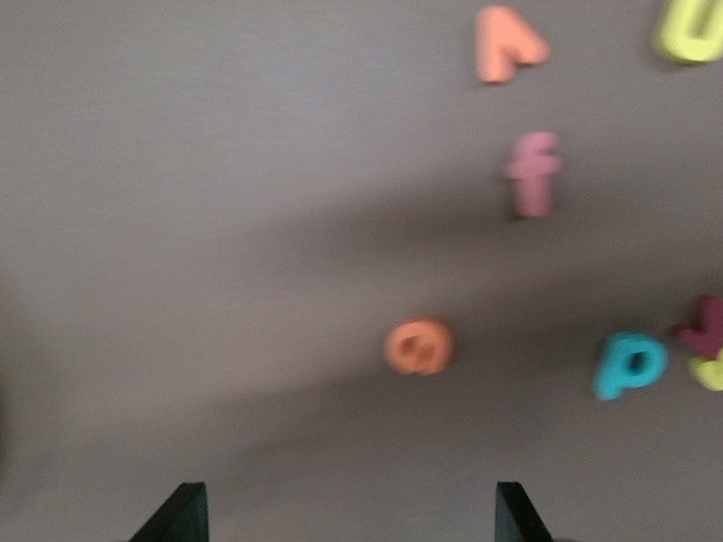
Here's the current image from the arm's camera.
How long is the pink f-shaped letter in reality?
Roughly 33 mm.
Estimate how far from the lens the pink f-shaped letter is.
About 196 mm.
